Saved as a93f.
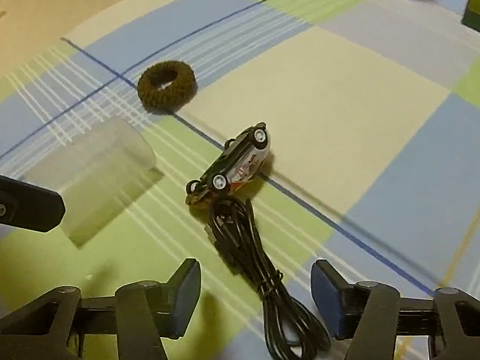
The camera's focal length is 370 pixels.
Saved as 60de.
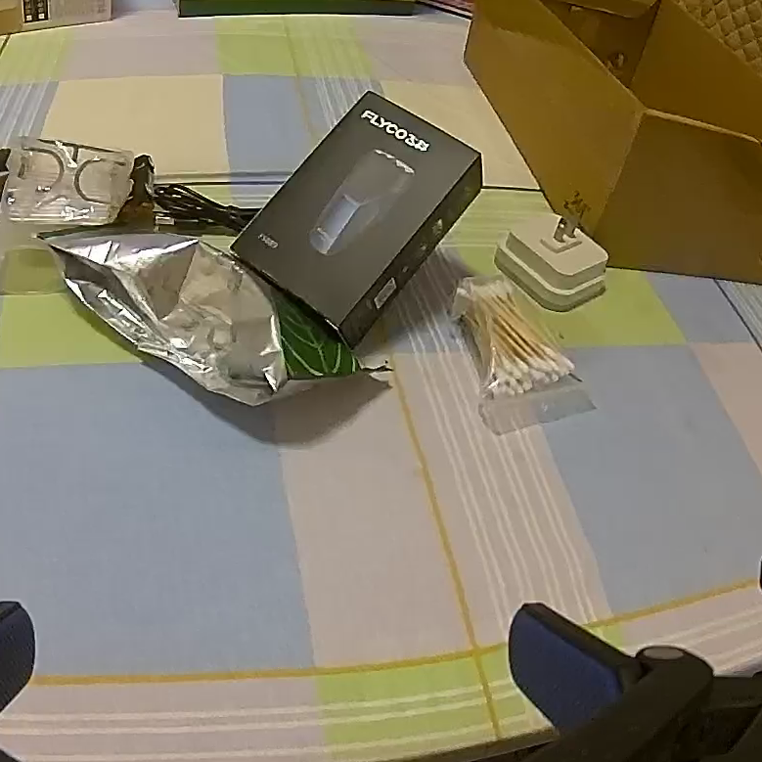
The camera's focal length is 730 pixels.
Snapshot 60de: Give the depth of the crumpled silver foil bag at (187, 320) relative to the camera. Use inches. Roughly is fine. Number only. 15
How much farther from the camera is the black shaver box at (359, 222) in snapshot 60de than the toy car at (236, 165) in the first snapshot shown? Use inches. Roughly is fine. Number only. 7
